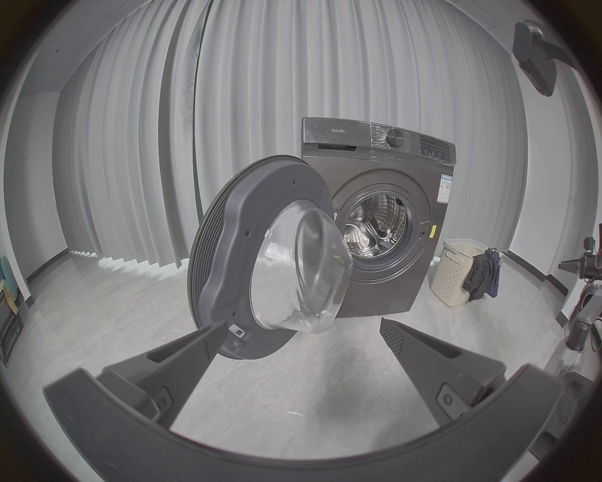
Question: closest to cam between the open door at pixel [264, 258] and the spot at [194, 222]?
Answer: open door at pixel [264, 258]

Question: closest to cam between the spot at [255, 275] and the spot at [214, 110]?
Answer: spot at [255, 275]

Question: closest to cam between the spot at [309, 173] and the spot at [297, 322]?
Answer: spot at [297, 322]

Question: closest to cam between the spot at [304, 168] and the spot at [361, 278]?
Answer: spot at [304, 168]

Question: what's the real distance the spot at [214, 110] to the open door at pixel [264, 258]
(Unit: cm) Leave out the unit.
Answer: 111.4

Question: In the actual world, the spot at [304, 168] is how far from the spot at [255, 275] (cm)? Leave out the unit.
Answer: 21.5

